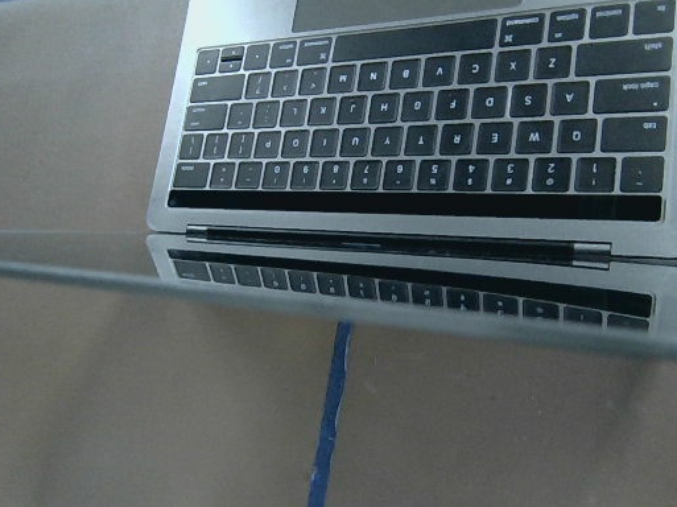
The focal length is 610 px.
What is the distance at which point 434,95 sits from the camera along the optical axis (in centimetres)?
31.5

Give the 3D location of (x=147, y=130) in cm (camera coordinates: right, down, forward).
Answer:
(-12.8, -8.3, 42.0)

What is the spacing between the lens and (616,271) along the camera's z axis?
25.3 centimetres

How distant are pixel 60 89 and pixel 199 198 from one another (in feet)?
0.604

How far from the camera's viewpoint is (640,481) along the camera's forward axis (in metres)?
0.242

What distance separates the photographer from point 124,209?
0.414 meters

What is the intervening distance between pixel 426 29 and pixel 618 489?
24.1cm

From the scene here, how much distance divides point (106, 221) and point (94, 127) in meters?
0.075

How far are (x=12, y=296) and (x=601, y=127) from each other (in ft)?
1.322

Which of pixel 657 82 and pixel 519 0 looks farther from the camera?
pixel 519 0

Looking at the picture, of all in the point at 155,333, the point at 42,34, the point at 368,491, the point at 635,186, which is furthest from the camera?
the point at 42,34

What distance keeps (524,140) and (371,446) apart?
0.166 meters

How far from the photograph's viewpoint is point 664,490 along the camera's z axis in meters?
0.237

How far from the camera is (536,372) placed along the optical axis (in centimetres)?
27.0

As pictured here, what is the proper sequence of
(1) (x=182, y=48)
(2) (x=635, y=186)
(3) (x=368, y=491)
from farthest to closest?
(1) (x=182, y=48) → (3) (x=368, y=491) → (2) (x=635, y=186)

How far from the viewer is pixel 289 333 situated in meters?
0.335

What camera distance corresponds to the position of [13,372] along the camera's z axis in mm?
431

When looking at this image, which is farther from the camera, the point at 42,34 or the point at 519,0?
the point at 42,34

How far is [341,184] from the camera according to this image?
0.329 meters

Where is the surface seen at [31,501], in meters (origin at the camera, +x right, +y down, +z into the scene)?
(-0.197, 0.159, 0.397)

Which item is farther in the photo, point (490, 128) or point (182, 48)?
point (182, 48)

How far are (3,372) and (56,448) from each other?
0.077m

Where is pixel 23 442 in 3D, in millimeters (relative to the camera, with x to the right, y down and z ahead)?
(-209, 126, 412)
